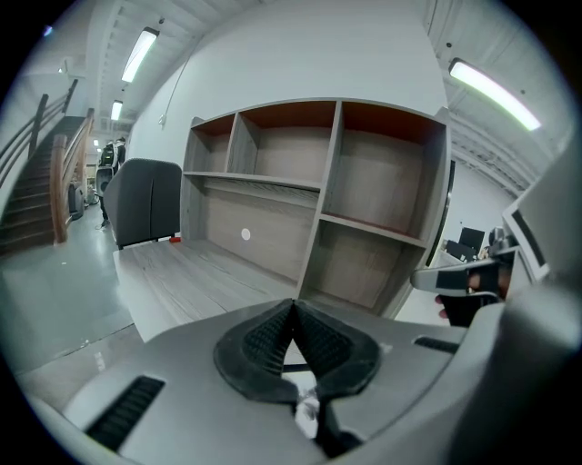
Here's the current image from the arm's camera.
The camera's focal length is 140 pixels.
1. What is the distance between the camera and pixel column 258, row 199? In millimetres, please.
512
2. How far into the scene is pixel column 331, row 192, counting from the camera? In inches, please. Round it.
14
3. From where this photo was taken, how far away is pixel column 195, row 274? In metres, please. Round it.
0.41
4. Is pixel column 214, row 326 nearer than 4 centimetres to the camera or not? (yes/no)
No.
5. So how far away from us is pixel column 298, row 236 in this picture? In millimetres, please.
474
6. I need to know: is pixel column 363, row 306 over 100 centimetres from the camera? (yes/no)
No.
